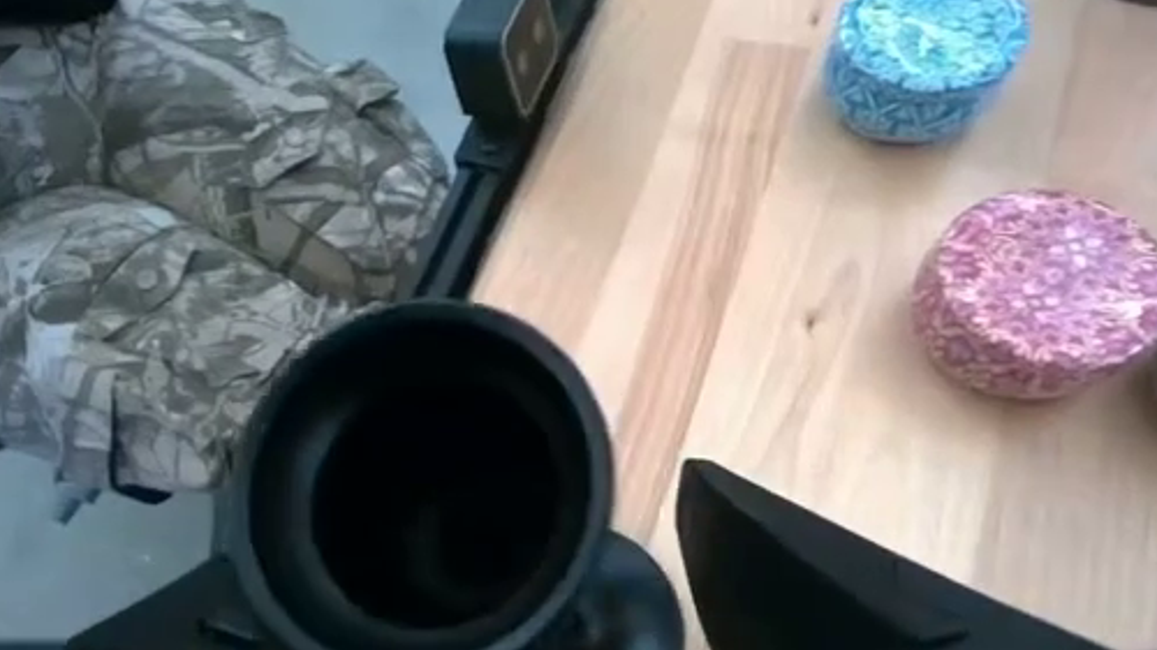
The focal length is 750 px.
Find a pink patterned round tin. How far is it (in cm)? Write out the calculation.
Pixel: (1042, 294)
Endpoints: (993, 199), (1085, 383)
Size in the image = √((1085 − 993)² + (383 − 199)²) = 206 px
Real size ≈ 6.2 cm
Depth = focal length × real size / size in the image = 750 × 6.2 / 206 = 22.6 cm
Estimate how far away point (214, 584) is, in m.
0.069
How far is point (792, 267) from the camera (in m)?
0.279
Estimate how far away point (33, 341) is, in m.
0.502
